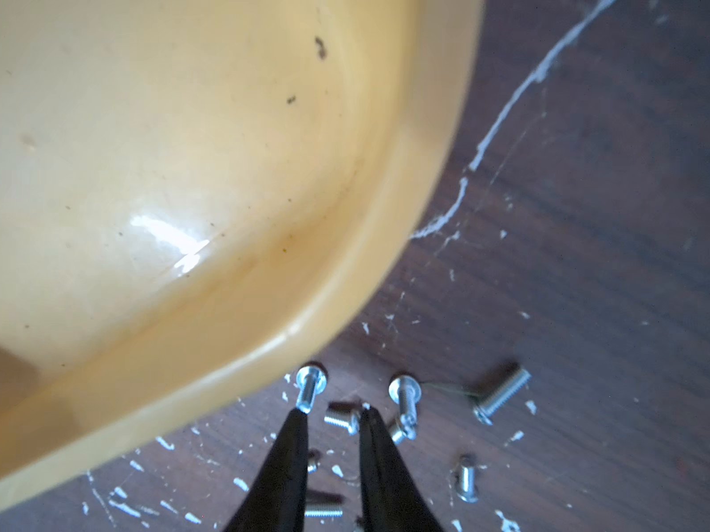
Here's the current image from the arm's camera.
Judging by eye, the point at (272,406) is 12.2 centimetres from the camera.
Along the optical axis, the point at (358,506) is offset behind the point at (70,242) by 3.1 centimetres.
Depth-wise, of the point at (56,512) and the point at (618,323), the nearer is the point at (618,323).
Judging by eye, the point at (309,385) is 11.5 centimetres from the camera.
